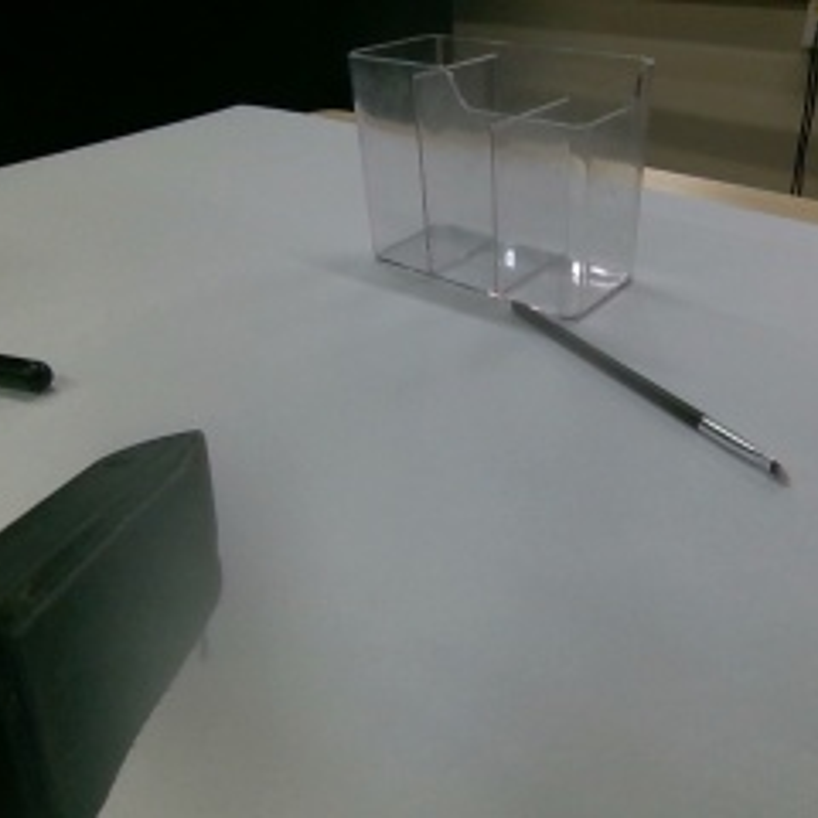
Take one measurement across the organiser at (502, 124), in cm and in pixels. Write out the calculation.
True span ≈ 13.1 cm
Edges: (363, 161), (637, 189)
Span in the image = √((637 − 363)² + (189 − 161)²) = 275 px
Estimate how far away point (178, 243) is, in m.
0.414
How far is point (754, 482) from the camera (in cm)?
23.9
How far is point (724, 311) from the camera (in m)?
0.333
